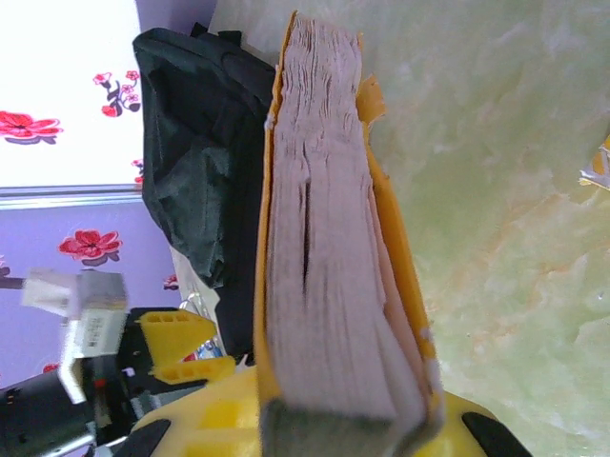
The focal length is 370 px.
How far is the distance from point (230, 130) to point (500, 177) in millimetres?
285

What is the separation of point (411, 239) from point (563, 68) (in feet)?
0.431

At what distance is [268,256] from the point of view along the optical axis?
6.5cm

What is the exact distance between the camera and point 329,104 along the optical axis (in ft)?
0.293

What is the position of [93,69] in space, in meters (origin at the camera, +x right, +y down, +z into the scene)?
(-0.323, -0.241, 0.555)

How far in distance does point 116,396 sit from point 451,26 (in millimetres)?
313

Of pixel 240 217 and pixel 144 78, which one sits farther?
pixel 144 78

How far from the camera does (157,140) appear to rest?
465 millimetres

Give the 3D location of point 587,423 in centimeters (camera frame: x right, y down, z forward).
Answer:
(14.0, 9.7, 18.4)

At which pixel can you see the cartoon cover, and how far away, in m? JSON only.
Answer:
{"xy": [324, 267], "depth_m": 0.064}

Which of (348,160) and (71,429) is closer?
(348,160)

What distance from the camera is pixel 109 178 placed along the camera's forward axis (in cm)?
81.9

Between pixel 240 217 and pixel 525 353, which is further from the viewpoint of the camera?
pixel 240 217

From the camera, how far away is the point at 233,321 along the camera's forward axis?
1.658 feet

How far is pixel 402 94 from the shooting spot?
0.846 feet

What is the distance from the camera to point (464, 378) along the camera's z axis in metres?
0.239

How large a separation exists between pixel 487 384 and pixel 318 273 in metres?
0.215

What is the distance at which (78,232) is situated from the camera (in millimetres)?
796
